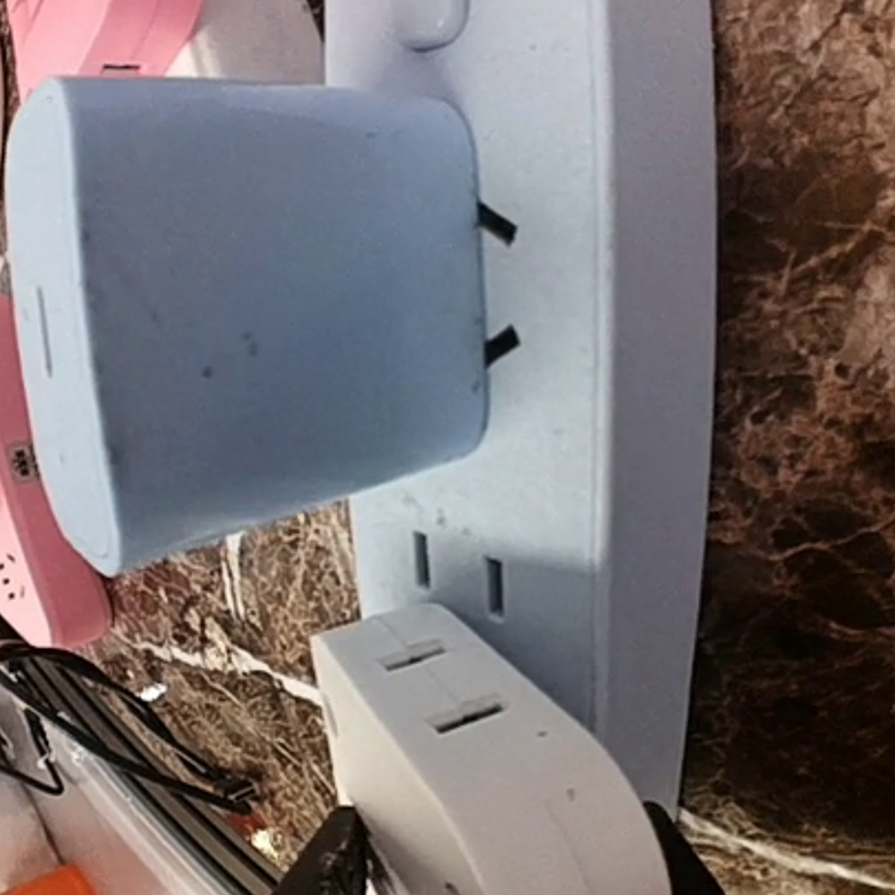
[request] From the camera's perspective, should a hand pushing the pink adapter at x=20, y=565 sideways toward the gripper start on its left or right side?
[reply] left
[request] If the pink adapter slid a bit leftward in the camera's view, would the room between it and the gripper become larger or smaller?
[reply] larger
